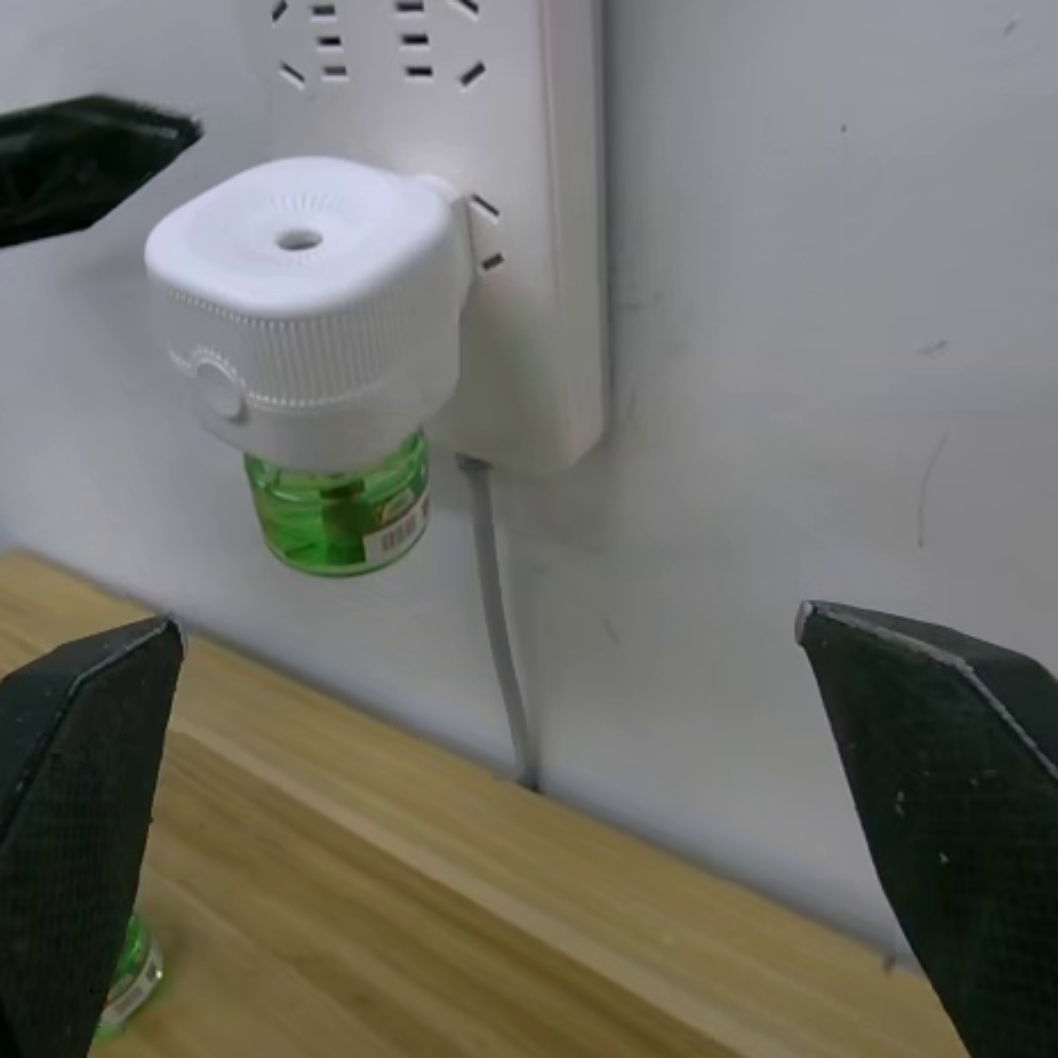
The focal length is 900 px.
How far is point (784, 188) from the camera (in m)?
0.190
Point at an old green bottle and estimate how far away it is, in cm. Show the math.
Pixel: (337, 511)
Opposite edges: (260, 521), (426, 498)
Span in pixels = sqrt((426 - 260)^2 + (521 - 498)^2) = 168 px
Actual span ≈ 3.9 cm
Depth = focal length * actual span / span in pixels = 900 * 3.9 / 168 = 20.9 cm
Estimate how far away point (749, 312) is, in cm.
21.0
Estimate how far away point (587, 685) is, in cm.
32.7
